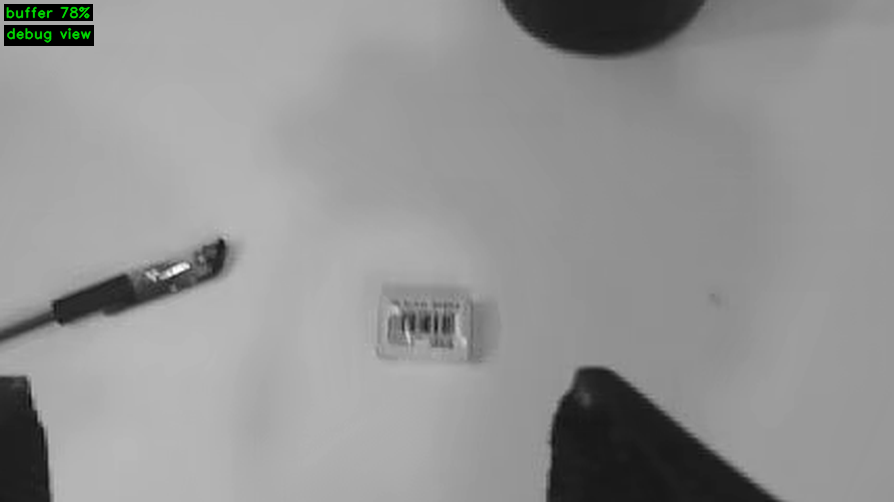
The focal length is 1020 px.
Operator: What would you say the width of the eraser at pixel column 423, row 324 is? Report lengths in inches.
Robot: 1.3 inches
